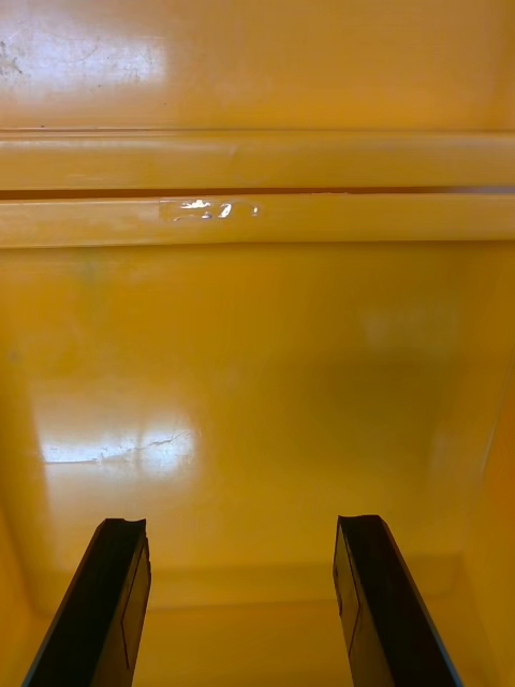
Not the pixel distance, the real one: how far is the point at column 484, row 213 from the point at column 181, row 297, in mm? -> ~134 mm
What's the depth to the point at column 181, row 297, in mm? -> ~211 mm
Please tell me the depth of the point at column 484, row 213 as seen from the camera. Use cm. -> ~13.6 cm
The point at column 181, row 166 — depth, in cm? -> ~12.8 cm
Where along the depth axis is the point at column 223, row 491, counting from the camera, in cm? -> ~25.9 cm
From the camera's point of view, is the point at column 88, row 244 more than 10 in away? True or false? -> false
